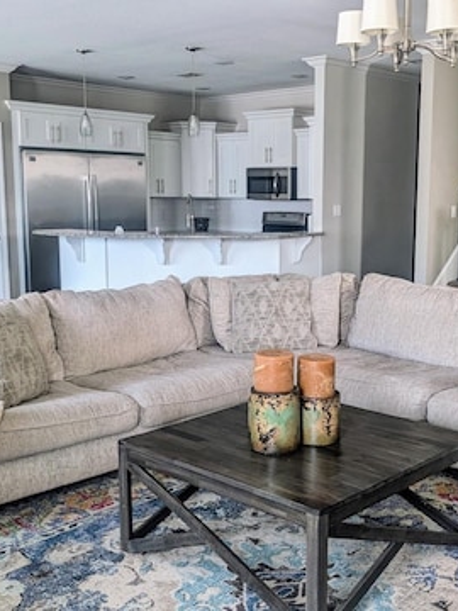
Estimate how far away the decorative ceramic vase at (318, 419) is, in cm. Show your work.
Endpoints: (321, 397), (321, 447)
True size: about 17.9 cm
Size in the image = 447 - 397 = 50 px
Focal length: about 740 px
Depth = focal length * true size / size in the image = 740 * 17.9 / 50 = 264.9 cm
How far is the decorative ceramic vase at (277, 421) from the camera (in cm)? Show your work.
Endpoints: (273, 393), (273, 456)
True size: about 21.7 cm
Size in the image = 456 - 393 = 63 px
Depth = focal length * true size / size in the image = 740 * 21.7 / 63 = 254.9 cm
